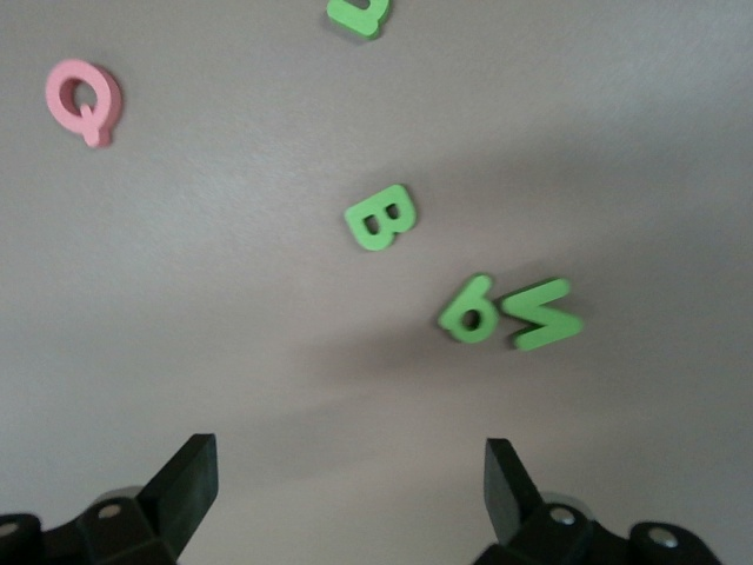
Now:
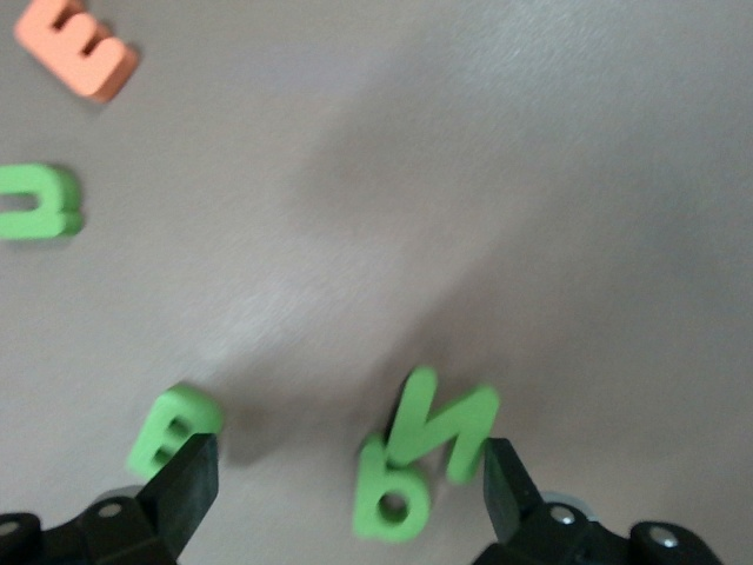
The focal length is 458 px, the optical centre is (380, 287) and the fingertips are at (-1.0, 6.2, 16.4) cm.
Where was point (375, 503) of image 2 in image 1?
[463, 311]
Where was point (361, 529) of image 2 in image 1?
[445, 321]
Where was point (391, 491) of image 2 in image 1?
[477, 310]
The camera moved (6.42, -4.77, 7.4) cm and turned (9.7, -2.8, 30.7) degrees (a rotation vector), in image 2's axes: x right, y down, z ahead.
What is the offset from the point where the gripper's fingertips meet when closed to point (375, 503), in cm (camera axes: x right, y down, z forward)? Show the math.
In image 1: (463, 311)
Lens distortion: small
Without the rotation = (463, 311) rotated by (-9.7, 2.8, -30.7) degrees = (508, 334)
Shift in y = 334 - 503 = -169 px
Pixels from centre = 334 - 287 = 47 px
Depth = (focal length * move down - pixels from centre * move ahead) / shift = (458 * (-4.77) - 47 * 7.4) / (-169) = (-2184.66 - 347.8) / (-169) = -2532.46 / (-169) = 15.0 cm
Right of the camera = (x - centre x) * depth / focal length = (375 - 380) * 15.0 / 458 = -0.2 cm
Down from the camera = (y - centre y) * depth / focal length = (503 - 287) * 15.0 / 458 = 7.1 cm
Offset = (right, down, depth) - fingertips = (-0.2, 7.1, 15.0) - (-1.0, 6.2, 16.4) = (0.8, 0.9, -1.4) cm
Between the fingers? yes
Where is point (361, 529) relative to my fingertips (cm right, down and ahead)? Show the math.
In image 1: (445, 321)
Lens distortion: small
Without the rotation = (445, 321) rotated by (-9.7, 2.8, -30.7) degrees = (498, 352)
Shift in y = 352 - 529 = -177 px
Pixels from centre = 352 - 287 = 65 px
Depth = (focal length * move down - pixels from centre * move ahead) / shift = (458 * (-4.77) - 65 * 7.4) / (-177) = (-2184.66 - 481) / (-177) = -2665.66 / (-177) = 15.1 cm
Right of the camera = (x - centre x) * depth / focal length = (361 - 380) * 15.1 / 458 = -0.6 cm
Down from the camera = (y - centre y) * depth / focal length = (529 - 287) * 15.1 / 458 = 8.0 cm
Offset = (right, down, depth) - fingertips = (-0.6, 8.0, 15.1) - (-1.0, 6.2, 16.4) = (0.4, 1.8, -1.3) cm
Between the fingers? maybe
